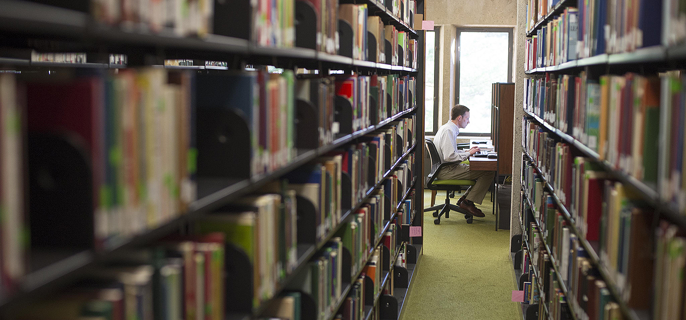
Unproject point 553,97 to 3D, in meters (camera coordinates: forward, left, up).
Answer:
(2.99, -1.05, 0.31)

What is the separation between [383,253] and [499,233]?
9.31 feet

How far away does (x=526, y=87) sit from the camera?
4.63 meters

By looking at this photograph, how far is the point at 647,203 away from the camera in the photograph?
163 cm

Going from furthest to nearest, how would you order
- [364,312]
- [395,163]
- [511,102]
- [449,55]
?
[449,55] → [511,102] → [395,163] → [364,312]

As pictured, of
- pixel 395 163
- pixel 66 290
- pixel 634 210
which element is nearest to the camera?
pixel 66 290

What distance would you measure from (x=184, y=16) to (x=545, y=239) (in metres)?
2.55

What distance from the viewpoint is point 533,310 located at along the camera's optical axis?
141 inches

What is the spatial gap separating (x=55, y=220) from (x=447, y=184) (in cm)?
574

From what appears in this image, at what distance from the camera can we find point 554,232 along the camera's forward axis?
2.87 m

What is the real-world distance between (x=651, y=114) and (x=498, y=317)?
2.83 metres

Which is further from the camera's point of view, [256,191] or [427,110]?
[427,110]

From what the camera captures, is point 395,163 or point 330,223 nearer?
point 330,223

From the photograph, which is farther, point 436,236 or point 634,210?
point 436,236

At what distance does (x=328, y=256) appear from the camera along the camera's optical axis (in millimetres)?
2223

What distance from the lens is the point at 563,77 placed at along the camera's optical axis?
271 centimetres

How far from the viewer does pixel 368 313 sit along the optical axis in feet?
9.99

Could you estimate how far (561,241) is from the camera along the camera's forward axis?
8.52 feet

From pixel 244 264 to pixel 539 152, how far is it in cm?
263

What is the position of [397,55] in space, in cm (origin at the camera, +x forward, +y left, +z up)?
(395, -36, 69)

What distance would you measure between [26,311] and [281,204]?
85 centimetres

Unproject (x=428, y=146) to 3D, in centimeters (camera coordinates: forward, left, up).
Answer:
(627, -90, 14)

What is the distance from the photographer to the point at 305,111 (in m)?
1.92
